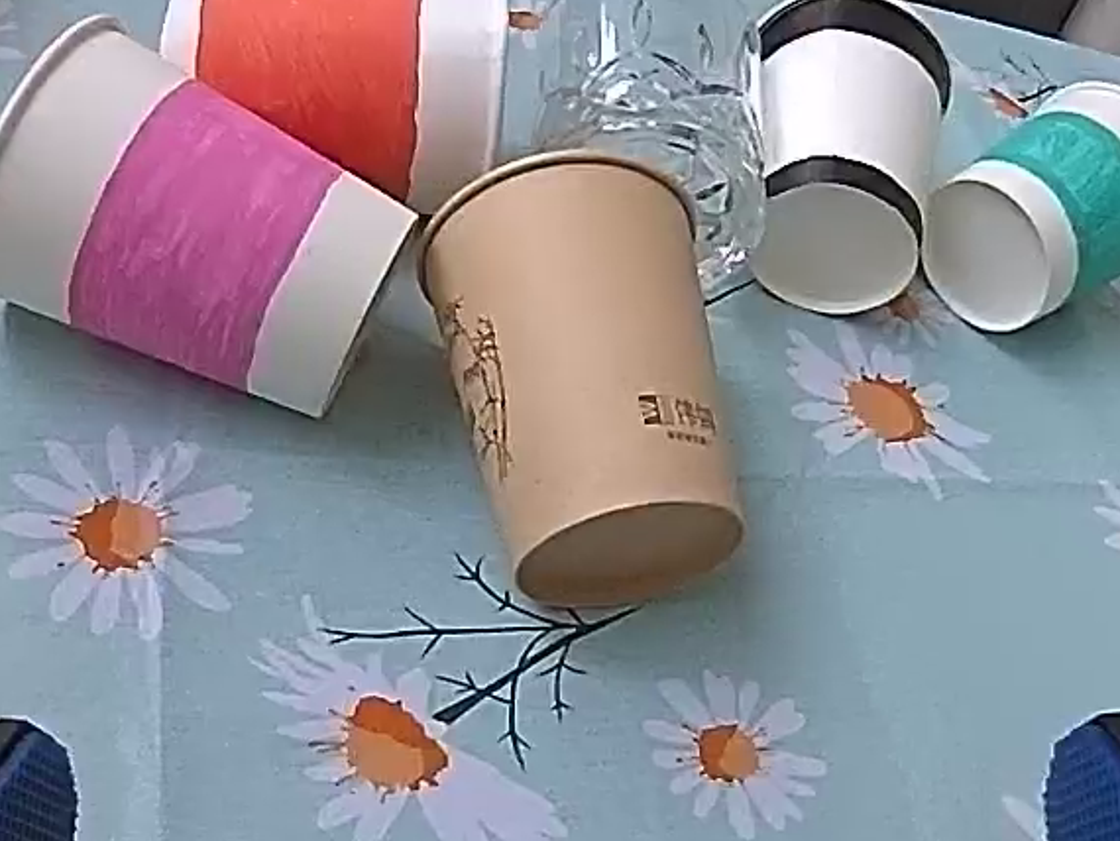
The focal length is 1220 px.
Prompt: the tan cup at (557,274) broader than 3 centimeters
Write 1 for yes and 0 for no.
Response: 1

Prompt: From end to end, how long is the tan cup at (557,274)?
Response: Roughly 10.3 centimeters.

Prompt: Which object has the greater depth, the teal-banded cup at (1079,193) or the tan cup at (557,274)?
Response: The teal-banded cup.

